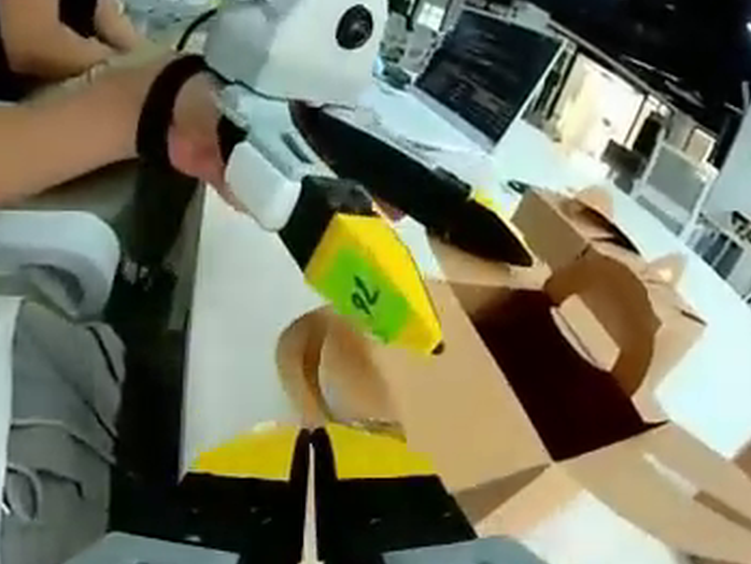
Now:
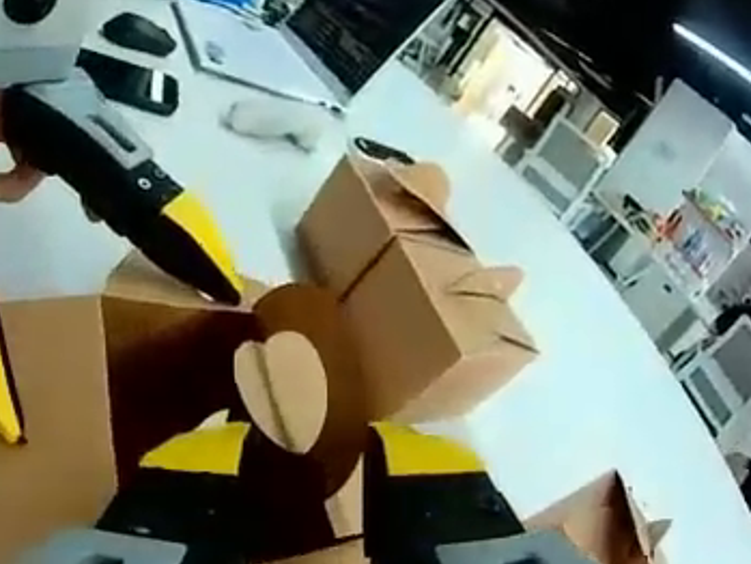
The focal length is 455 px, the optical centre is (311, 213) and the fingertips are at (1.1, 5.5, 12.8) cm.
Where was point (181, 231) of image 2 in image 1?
[489, 213]
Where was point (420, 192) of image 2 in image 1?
[599, 208]
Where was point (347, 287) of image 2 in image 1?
[554, 293]
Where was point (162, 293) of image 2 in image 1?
[474, 275]
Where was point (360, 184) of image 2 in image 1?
[549, 207]
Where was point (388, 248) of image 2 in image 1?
[585, 253]
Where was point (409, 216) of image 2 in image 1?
[594, 228]
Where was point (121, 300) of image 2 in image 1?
[451, 282]
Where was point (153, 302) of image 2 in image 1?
[471, 283]
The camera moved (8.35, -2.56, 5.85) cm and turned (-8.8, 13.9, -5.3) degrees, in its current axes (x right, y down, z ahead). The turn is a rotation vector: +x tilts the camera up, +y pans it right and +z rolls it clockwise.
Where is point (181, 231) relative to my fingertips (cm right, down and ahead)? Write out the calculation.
In image 1: (489, 213)
Lens distortion: small
Corrected for the turn = (489, 213) rotated by (8.8, -13.9, 5.3) degrees = (374, 155)
Parallax in x = 374 - 181 = 193 px
Pixels from centre = 374 - 311 = 63 px
Depth = (focal length * move right - pixels from centre * move ahead) / parallax = (455 * 8.35 - 63 * 5.85) / 193 = (3799.25 - 368.55) / 193 = 3430.7 / 193 = 17.8 cm
Right of the camera = (x - centre x) * depth / focal length = (181 - 311) * 17.8 / 455 = -5.1 cm
Down from the camera = (y - centre y) * depth / focal length = (231 - 213) * 17.8 / 455 = 0.7 cm
From the fingertips = (right, down, depth) - fingertips = (-5.1, 0.7, 17.8) - (1.1, 5.5, 12.8) = (-6.2, -4.8, 5.0) cm
Between the fingers? no
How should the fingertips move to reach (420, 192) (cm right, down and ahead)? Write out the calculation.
In image 1: (599, 208)
Lens distortion: too large to triangulate
Depth ≈ 32.5 cm
Right of the camera ≈ 8.0 cm
Down from the camera ≈ -1.5 cm
From the fingertips = (right, down, depth) - fingertips = (8.0, -1.5, 32.5) - (1.1, 5.5, 12.8) = (6.9, -7.0, 19.7) cm
Between the fingers? no
